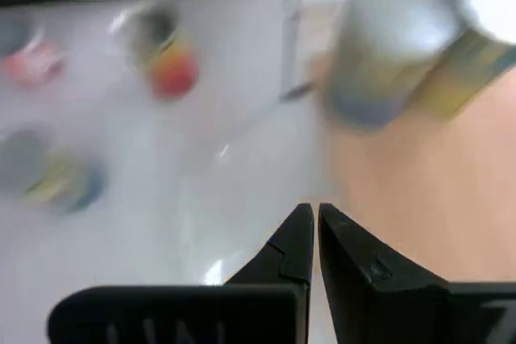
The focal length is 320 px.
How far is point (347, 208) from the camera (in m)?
0.238
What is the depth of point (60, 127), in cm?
40.7
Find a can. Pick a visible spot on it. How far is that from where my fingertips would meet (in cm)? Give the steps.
Where the fingertips would meet: pixel (322, 222), depth ≈ 10.9 cm
Can: pixel (14, 41), depth ≈ 37.6 cm
Ahead = object depth - fingertip depth = 37.6 - 10.9 = 26.7 cm
Right of the fingertips ≈ -34.4 cm
Down from the fingertips ≈ -17.1 cm
Total distance = sqrt(ahead^2 + right^2 + down^2) = sqrt(26.7^2 + (-34.4)^2 + (-17.1)^2) = 46.8 cm
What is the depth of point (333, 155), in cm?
25.1
